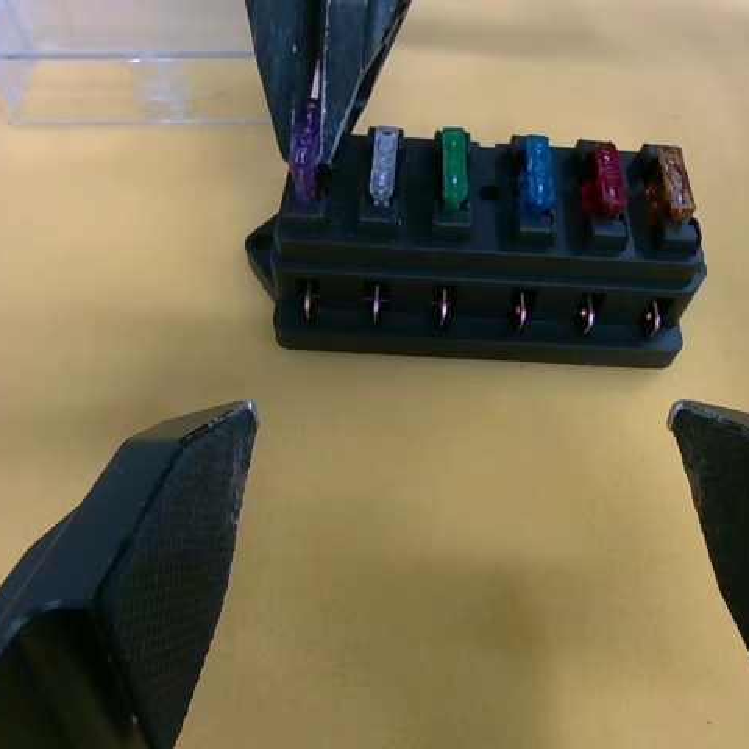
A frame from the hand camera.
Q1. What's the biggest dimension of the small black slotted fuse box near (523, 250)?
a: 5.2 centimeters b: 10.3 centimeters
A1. b: 10.3 centimeters

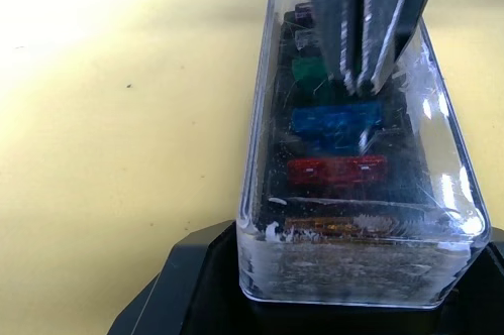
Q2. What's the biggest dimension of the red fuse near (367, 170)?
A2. 1.7 centimeters

